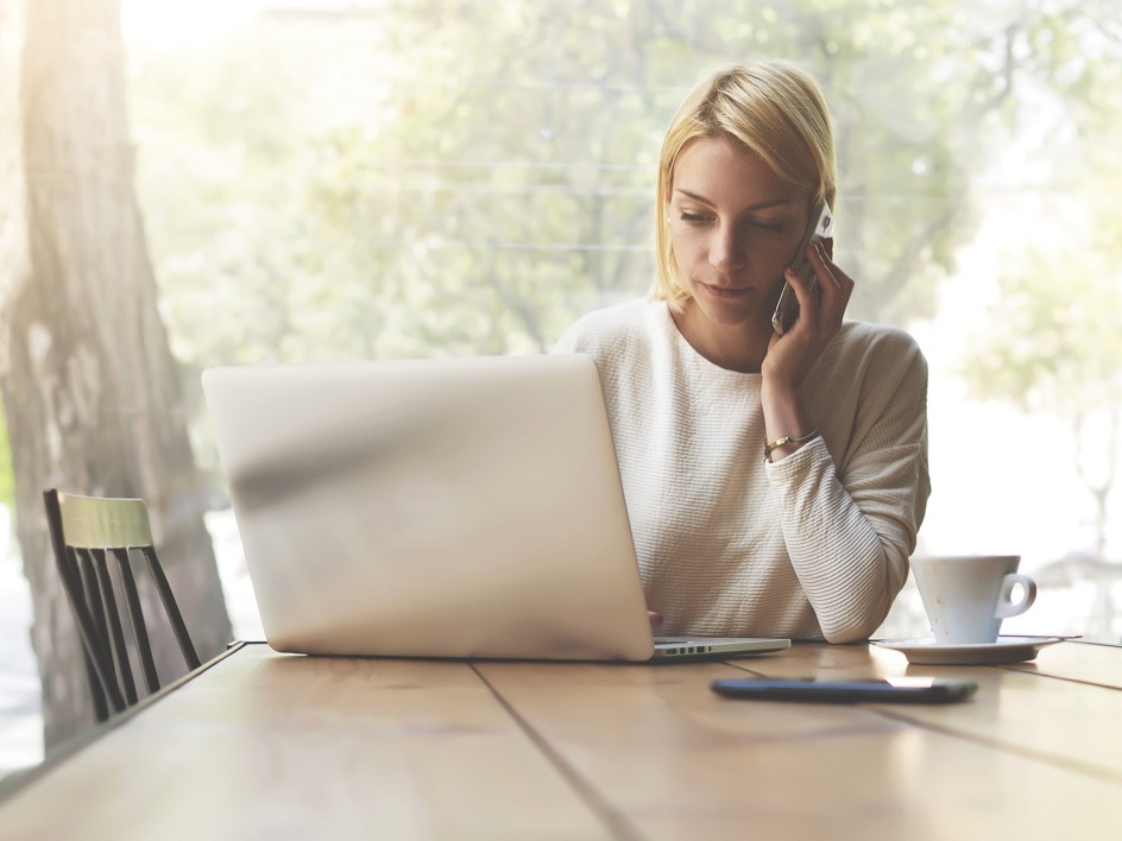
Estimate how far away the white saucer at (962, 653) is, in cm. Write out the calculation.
Opposite edges: (875, 645), (1075, 638)
Actual size ~ 15.9 cm
Size in the image = sqrt((1075 - 875)**2 + (645 - 638)**2) = 200 px
Focal length ~ 1300 px
Distance from the camera = focal length * actual size / size in the image = 1300 * 15.9 / 200 = 103.3 cm
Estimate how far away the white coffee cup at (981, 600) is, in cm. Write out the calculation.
Opposite edges: (919, 595), (1036, 595)
Actual size ~ 9.8 cm
Size in the image = 1036 - 919 = 117 px
Distance from the camera = focal length * actual size / size in the image = 1300 * 9.8 / 117 = 108.9 cm
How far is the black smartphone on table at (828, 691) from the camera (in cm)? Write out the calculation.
Opposite edges: (712, 691), (975, 691)
Actual size ~ 15.3 cm
Size in the image = 975 - 712 = 263 px
Distance from the camera = focal length * actual size / size in the image = 1300 * 15.3 / 263 = 75.6 cm
